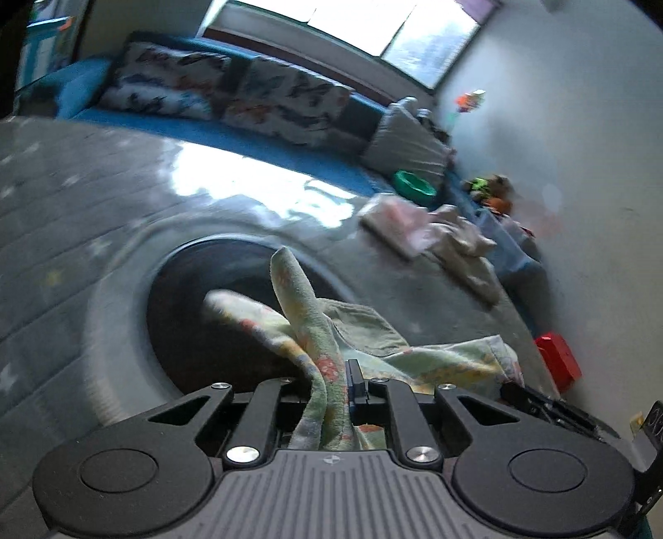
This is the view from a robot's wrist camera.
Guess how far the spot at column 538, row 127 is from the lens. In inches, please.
It's about 60.1 inches away.

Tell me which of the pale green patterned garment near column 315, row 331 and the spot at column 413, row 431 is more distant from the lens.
The farther one is the pale green patterned garment near column 315, row 331.

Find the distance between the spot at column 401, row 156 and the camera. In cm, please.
It's roughly 180.2 centimeters from the lens.

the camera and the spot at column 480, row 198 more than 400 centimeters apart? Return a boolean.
false

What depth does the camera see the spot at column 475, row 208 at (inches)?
I'd estimate 69.4 inches.

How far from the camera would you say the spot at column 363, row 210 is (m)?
The spot at column 363, row 210 sits about 0.566 meters away.

